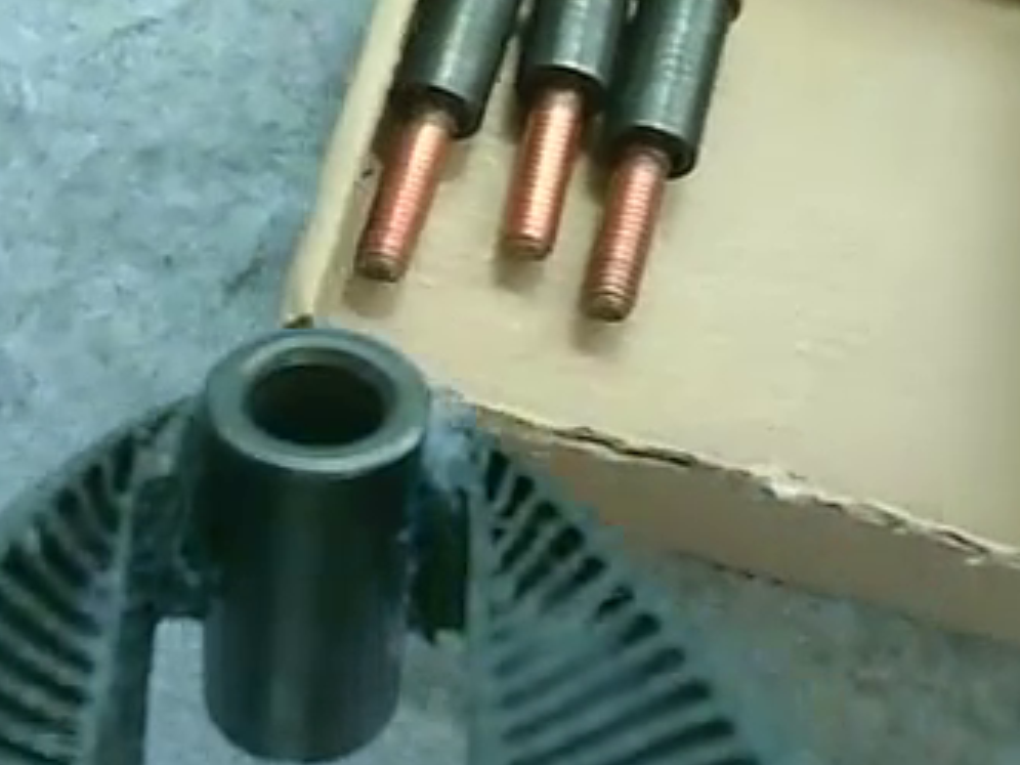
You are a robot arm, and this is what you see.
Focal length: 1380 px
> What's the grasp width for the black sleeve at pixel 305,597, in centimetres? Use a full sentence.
Width-wise, the black sleeve at pixel 305,597 comes in at 1.9 cm.
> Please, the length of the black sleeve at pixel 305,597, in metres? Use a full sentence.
The estimated length of the black sleeve at pixel 305,597 is 0.039 m.
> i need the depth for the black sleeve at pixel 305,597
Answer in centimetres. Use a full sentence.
The black sleeve at pixel 305,597 is at a depth of 11.4 cm.
